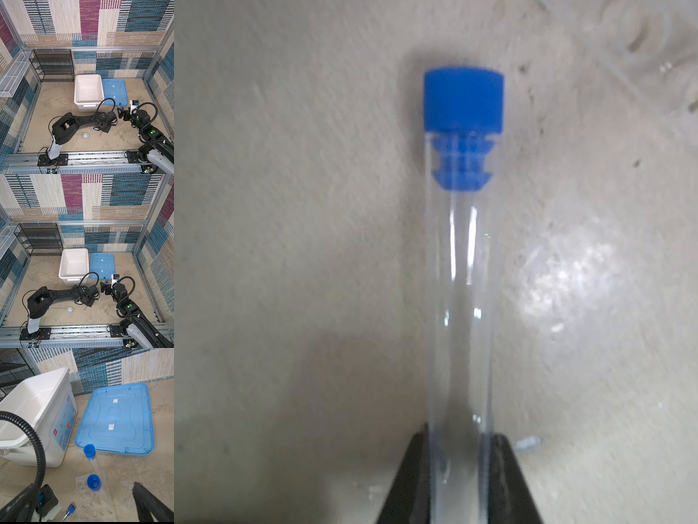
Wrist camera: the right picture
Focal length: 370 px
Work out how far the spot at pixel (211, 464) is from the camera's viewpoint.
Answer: 0.100 m.
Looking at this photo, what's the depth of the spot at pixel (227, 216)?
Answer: 0.084 m.
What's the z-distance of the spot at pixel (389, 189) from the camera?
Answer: 0.082 m.
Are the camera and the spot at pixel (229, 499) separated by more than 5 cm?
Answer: Yes.
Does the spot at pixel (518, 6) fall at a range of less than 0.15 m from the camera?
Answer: Yes.
